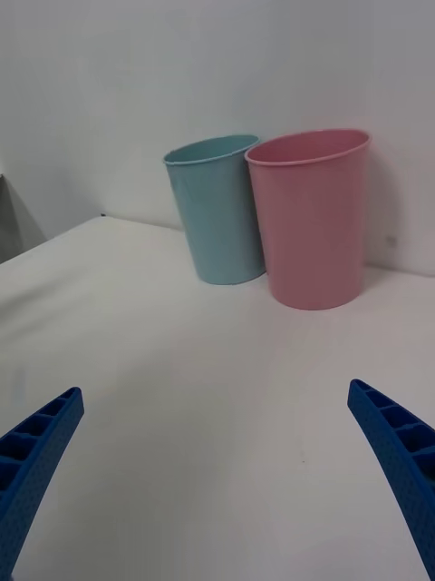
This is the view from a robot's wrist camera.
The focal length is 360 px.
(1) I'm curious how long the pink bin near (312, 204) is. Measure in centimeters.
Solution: 26.5 centimeters.
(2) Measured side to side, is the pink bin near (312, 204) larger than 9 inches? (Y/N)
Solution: N.
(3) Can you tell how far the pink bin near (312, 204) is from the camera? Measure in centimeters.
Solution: 44.1 centimeters.
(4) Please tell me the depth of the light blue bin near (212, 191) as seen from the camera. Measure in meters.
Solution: 0.537 meters.
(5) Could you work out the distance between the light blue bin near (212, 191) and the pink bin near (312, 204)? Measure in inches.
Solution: 6.4 inches.
